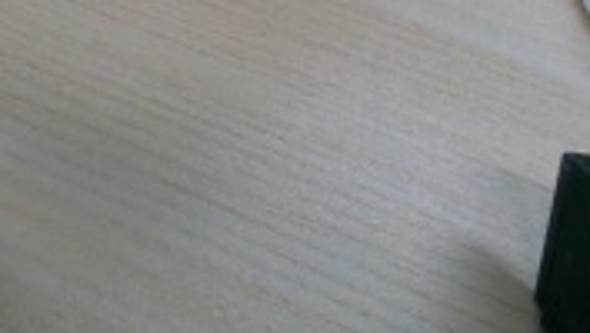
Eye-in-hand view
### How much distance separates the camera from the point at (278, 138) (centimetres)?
It's 11.2 centimetres away.

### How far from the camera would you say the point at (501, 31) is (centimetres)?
Somewhere near 12.8 centimetres.

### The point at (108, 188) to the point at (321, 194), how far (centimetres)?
Around 3.1 centimetres, point to point.

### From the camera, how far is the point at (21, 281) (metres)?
Its depth is about 0.096 metres.

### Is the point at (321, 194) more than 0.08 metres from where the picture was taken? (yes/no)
Yes.

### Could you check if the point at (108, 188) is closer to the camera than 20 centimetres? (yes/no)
Yes.

